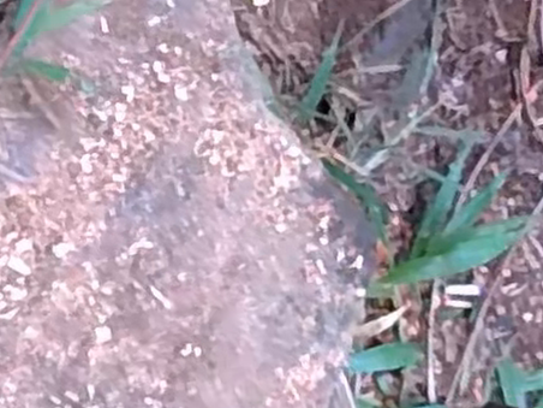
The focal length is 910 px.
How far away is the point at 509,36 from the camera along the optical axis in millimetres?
722

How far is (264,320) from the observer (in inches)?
18.65

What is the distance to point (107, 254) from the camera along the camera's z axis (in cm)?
46.3

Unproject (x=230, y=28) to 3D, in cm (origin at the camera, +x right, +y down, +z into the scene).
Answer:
(-2.3, -9.6, 49.5)

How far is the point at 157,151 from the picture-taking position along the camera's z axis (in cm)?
47.4

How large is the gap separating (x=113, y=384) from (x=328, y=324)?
4.80 inches

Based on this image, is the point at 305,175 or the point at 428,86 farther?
the point at 428,86

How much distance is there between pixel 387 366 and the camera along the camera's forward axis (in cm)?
68.4

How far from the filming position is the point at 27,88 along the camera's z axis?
46.2cm

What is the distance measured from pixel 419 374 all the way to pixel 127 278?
12.54 inches

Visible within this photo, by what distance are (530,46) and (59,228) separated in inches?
16.78

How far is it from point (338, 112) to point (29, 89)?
240 millimetres

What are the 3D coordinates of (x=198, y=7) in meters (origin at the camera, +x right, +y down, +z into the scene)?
(-0.040, -0.107, 0.490)

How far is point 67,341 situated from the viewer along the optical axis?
1.482ft

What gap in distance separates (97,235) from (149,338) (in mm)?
59

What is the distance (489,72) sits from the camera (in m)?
0.716

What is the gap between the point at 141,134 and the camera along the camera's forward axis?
0.475 m

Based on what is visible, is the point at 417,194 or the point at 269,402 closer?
the point at 269,402

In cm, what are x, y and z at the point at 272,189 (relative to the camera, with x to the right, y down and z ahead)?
(0.0, -0.8, 48.9)

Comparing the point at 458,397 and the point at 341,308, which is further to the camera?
the point at 458,397

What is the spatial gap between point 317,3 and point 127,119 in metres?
0.195
